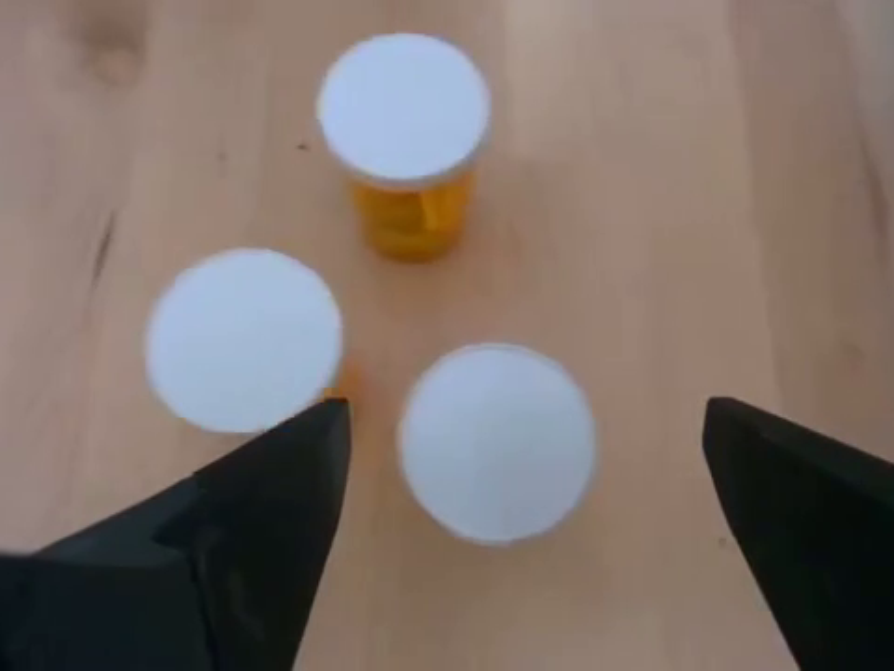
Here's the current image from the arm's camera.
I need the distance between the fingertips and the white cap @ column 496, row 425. 2.9 cm
